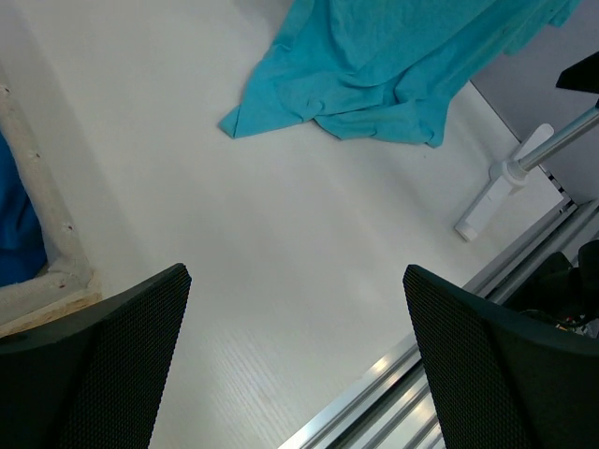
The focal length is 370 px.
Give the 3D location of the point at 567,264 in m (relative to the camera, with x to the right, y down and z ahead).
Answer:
(0.425, 0.058, 0.575)

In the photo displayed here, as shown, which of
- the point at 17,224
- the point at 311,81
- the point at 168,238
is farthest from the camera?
the point at 311,81

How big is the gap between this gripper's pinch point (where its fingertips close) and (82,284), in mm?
128

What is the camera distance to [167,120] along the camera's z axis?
1.476 ft

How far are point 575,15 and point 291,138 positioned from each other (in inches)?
21.38

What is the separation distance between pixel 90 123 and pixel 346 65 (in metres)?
0.361

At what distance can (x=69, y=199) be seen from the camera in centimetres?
37.5

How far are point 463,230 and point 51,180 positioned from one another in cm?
49.0

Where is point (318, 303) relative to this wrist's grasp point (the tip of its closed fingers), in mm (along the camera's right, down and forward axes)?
(22, 68, 271)

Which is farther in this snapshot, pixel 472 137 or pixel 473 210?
pixel 472 137

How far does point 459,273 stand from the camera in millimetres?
508

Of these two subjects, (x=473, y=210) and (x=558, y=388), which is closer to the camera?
(x=558, y=388)

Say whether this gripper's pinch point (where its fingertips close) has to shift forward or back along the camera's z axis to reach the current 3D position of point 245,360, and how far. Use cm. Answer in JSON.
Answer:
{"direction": "forward", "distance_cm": 22.0}

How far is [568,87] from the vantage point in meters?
0.290

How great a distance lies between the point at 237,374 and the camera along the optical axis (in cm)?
36.2

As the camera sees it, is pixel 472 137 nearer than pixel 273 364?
No

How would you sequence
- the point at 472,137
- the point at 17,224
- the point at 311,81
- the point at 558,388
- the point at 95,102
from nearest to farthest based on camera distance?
the point at 558,388 → the point at 17,224 → the point at 95,102 → the point at 311,81 → the point at 472,137

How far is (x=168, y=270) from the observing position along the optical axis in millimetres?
135

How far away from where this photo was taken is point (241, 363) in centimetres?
36.7

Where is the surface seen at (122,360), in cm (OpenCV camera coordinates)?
(-4.6, 3.4, 9.4)

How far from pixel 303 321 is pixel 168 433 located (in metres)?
0.167

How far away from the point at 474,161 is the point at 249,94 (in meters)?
0.391

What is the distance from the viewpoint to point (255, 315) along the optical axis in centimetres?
39.1

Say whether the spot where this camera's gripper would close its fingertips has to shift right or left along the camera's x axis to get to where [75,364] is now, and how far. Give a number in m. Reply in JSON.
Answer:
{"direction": "left", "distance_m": 0.045}

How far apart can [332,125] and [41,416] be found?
492 mm

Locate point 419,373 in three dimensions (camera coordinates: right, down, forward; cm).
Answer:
(14.0, 17.2, 42.8)

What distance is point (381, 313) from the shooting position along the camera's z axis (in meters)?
0.442
